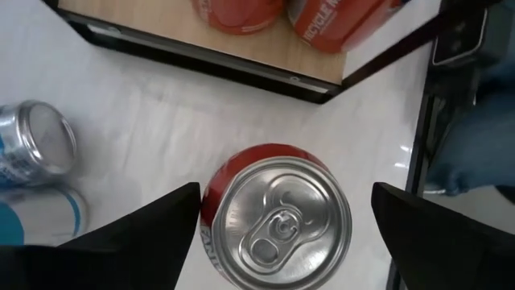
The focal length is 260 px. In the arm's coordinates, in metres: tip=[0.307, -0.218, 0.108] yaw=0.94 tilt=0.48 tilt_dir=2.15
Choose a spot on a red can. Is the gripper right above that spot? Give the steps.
Red can: pixel (278, 217)
Spot straight below the gripper: (283, 192)
Gap right in the picture ≈ -0.005 m
Gap up in the picture ≈ -0.009 m
Picture right, in the arm's axes = (cos(yaw), sin(yaw)) = (cos(0.94), sin(0.94)) = (0.590, 0.808)
Picture up, in the arm's axes = (-sin(yaw), cos(yaw)) = (-0.808, 0.590)
Move = gap right × picture right + gap up × picture up = -0.005 × (0.590, 0.808) + (-0.009) × (-0.808, 0.590) = (0.004, -0.009) m
Target = tip + move = (0.307, -0.218) + (0.004, -0.009) = (0.311, -0.227) m
Length of the move = √(0.004² + (-0.009)²) = 0.010 m
Lined up (within 0.02 m)? 0.010 < 0.02, so yes
